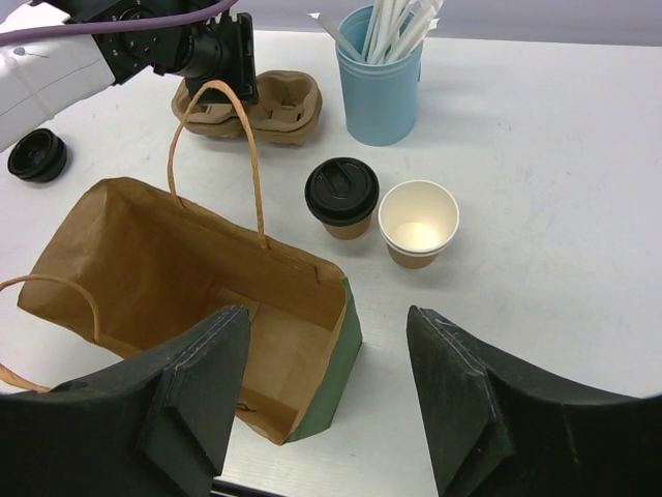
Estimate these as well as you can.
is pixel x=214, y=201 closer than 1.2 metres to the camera Yes.
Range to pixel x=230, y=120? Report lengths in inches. 23 inches.
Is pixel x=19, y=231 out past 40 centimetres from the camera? Yes.
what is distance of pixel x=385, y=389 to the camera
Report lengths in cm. 48 centimetres.
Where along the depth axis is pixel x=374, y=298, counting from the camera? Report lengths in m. 0.52 metres.
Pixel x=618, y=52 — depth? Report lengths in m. 0.62 metres.
